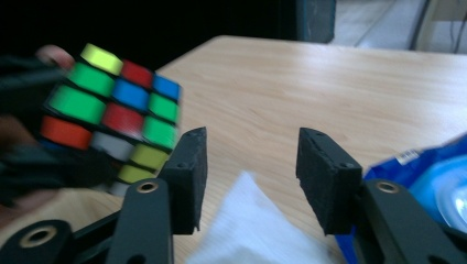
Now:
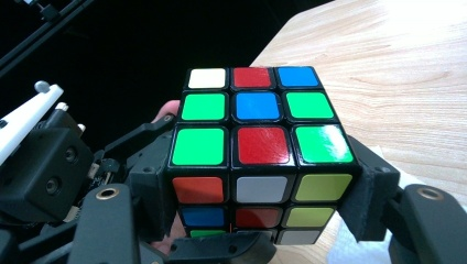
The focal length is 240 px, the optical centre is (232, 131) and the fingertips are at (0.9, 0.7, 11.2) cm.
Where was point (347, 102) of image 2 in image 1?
[240, 128]
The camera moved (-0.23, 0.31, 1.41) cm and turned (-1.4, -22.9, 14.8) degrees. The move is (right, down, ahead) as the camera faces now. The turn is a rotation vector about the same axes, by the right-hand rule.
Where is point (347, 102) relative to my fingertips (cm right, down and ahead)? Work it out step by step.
Match in image 1: (240, 128)
Lens distortion: small
Corrected for the turn = (240, 128) rotated by (1.4, 22.9, -14.8) degrees = (340, 106)
Disparity in x = 340 - 347 = -7 px, too small to triangulate
Estimated depth ≈ 28.1 cm
Right of the camera = (x - centre x) × depth / focal length = (347 - 232) × 28.1 / 240 = 13.5 cm
Down from the camera = (y - centre y) × depth / focal length = (102 - 131) × 28.1 / 240 = -3.4 cm
Offset = (right, down, depth) - fingertips = (13.5, -3.4, 28.1) - (0.9, 0.7, 11.2) = (12.6, -4.1, 16.9) cm
Between the fingers? no
